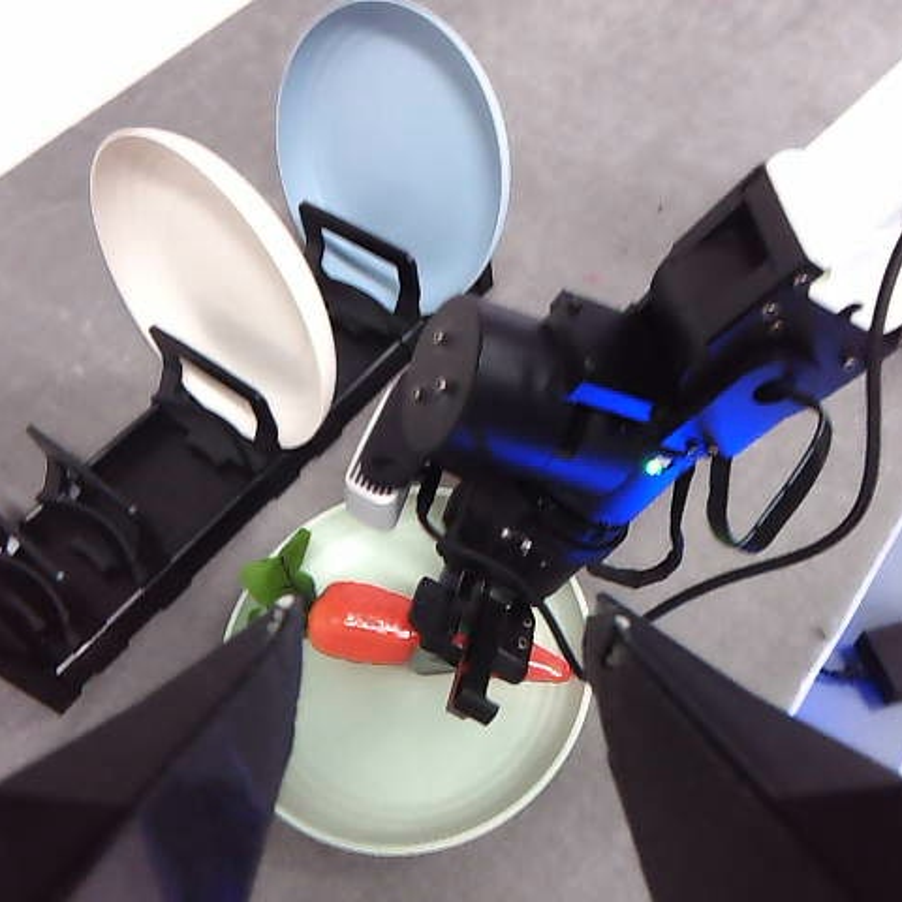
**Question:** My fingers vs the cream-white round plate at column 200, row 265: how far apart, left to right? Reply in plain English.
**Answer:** The horizontal offset in the image from the tool tip to the cream-white round plate is 15.0 cm left.

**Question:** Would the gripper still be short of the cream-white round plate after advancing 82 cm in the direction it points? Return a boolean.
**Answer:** false

